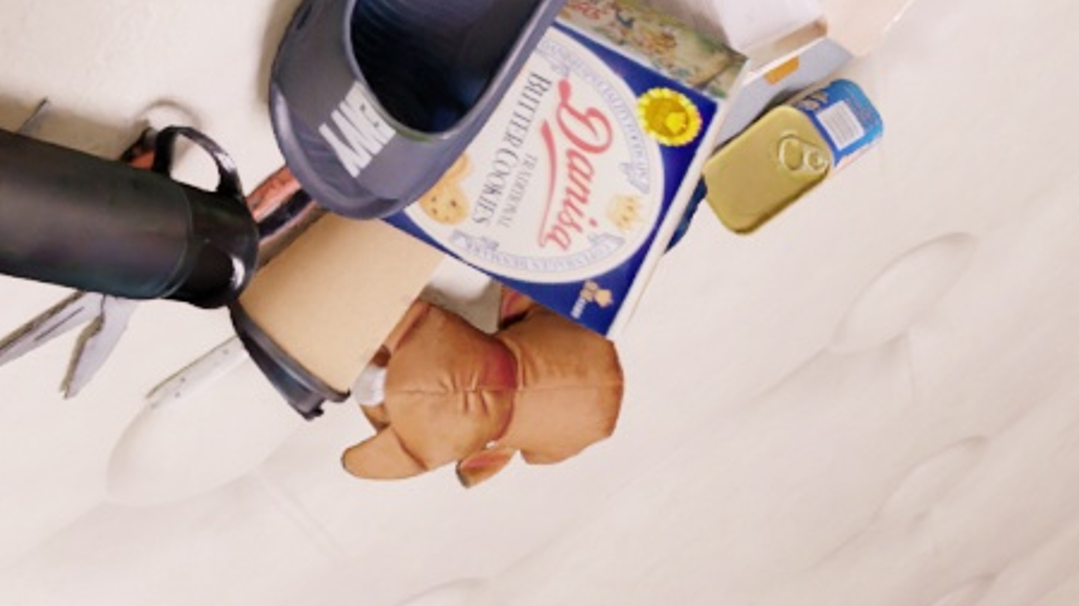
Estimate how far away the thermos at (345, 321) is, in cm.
124.5
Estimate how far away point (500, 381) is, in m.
1.34
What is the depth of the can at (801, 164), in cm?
143.9
